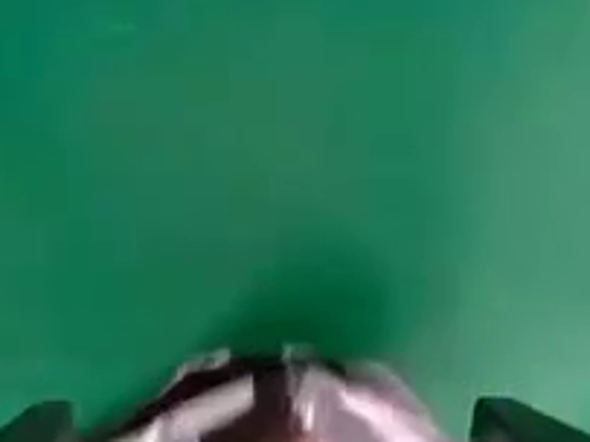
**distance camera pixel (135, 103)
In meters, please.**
Approximately 0.101 metres

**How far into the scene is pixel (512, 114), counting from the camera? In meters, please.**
Approximately 0.107 metres

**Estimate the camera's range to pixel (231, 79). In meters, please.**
Approximately 0.101 metres

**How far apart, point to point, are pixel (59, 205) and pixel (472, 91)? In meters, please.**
Approximately 0.047 metres

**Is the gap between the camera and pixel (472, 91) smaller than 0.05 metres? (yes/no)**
No

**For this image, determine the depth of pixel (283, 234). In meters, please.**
Approximately 0.114 metres

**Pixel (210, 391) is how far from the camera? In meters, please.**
Approximately 0.123 metres

